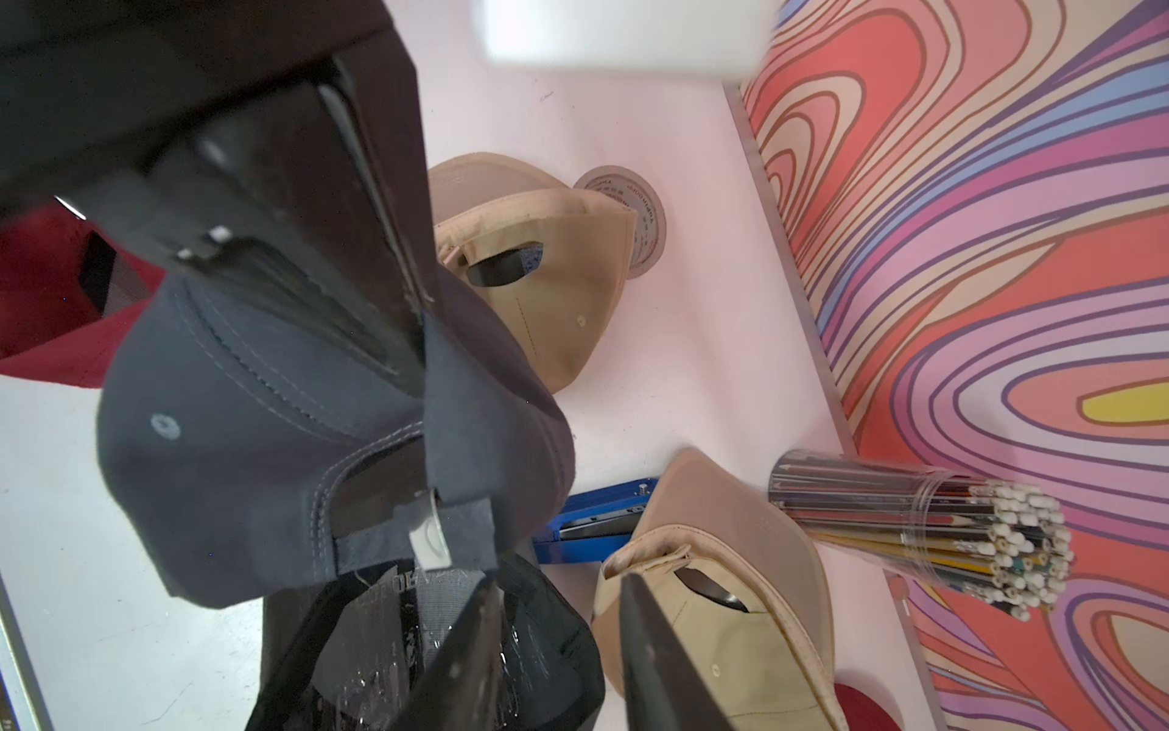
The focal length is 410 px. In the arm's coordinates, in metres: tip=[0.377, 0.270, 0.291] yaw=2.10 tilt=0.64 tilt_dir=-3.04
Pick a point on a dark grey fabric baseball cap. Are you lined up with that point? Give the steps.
Dark grey fabric baseball cap: pixel (245, 420)
Where the gripper would land, going straight down: (473, 463)
Offset right in the image ≈ -0.088 m
Offset up in the image ≈ 0.038 m
Image right, in the arm's axes = (cos(yaw), sin(yaw)) = (cos(2.10), sin(2.10)) = (-0.505, 0.863)
Image up, in the arm's axes = (-sin(yaw), cos(yaw)) = (-0.863, -0.505)
Move = offset right * image right + offset up * image up = -0.088 * (-0.505, 0.863) + 0.038 * (-0.863, -0.505) = (0.012, -0.095) m
New position = tip + move = (0.377, 0.270) + (0.012, -0.095) = (0.389, 0.175) m
Length of the move = sqrt(0.012^2 + (-0.095)^2) = 0.096 m
Lined up (within 0.02 m)? 0.096 >= 0.02, so no
